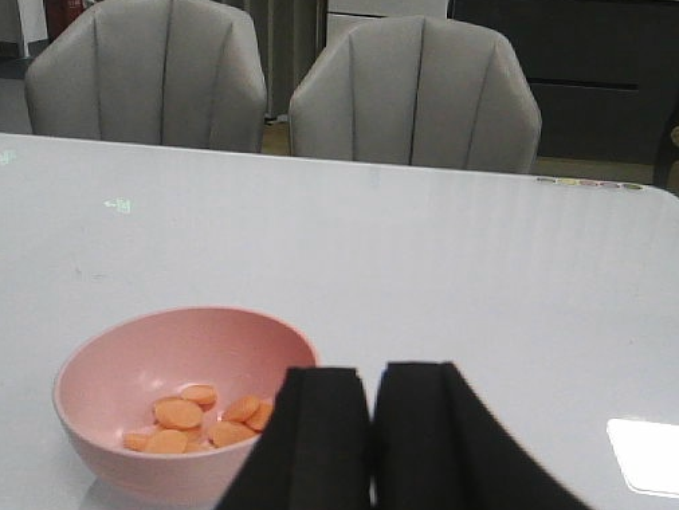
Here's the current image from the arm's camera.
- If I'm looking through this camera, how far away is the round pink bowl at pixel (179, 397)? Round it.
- 40 cm
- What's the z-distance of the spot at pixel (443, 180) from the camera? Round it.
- 86 cm
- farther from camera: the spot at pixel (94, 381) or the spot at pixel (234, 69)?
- the spot at pixel (234, 69)
